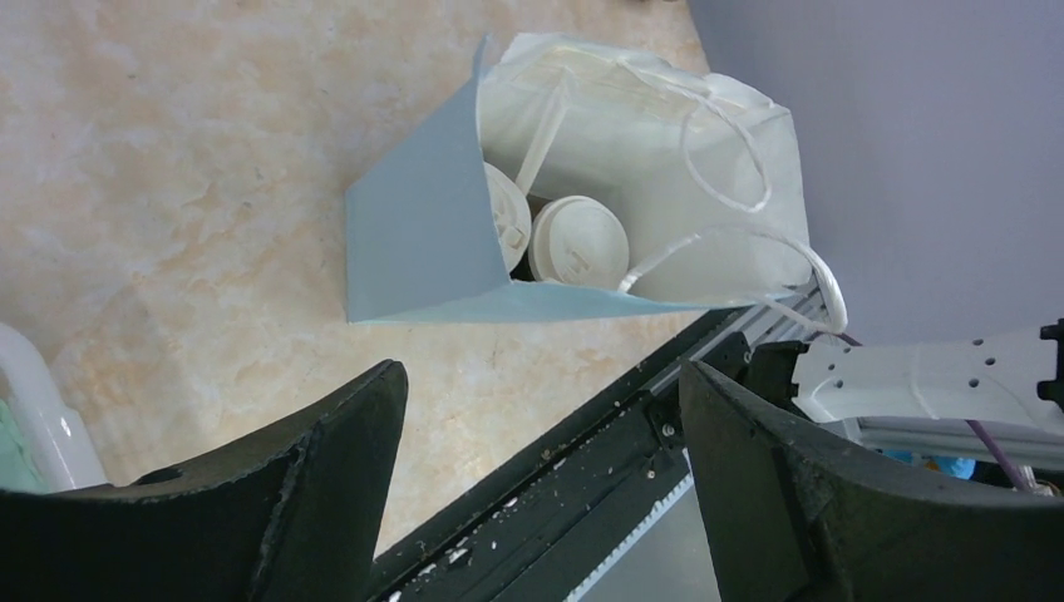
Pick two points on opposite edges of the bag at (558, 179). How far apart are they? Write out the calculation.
Real span ≈ 29.0 cm
Opposite edges: (367, 175), (801, 185)
Apparent span = √((801 - 367)² + (185 - 175)²) = 434 px
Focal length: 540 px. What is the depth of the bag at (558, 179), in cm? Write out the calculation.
Distance = focal length · real span / apparent span = 540 · 29.0 / 434 = 36.1 cm
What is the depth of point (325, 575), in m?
0.094
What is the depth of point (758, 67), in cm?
76.6
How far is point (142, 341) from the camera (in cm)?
36.2
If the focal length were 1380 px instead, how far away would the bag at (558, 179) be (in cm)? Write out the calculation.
Distance = focal length · real span / apparent span = 1380 · 29.0 / 434 = 92.2 cm
